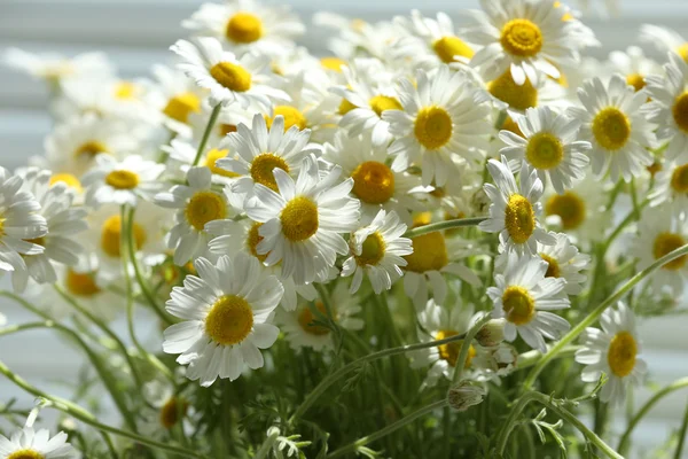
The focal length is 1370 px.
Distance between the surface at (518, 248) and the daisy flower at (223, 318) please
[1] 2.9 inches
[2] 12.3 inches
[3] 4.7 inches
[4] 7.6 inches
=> 1
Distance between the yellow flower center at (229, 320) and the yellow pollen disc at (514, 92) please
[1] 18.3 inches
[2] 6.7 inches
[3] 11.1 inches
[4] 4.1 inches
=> 4
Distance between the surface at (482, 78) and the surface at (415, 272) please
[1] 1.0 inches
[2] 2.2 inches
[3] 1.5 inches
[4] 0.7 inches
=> 2
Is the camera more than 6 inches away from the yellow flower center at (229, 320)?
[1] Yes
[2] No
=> 1
